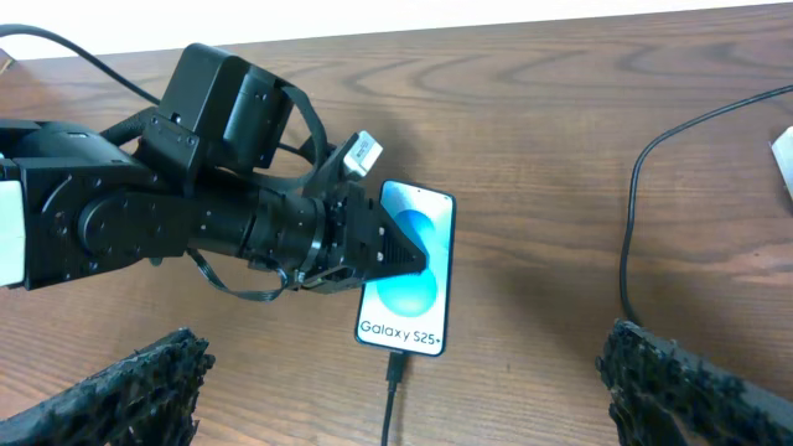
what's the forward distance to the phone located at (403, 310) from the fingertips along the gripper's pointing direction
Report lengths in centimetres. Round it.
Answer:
21cm in the pointing direction.
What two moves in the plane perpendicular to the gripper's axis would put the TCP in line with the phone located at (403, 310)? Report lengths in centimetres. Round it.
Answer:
Move the gripper 1cm right and 14cm down.
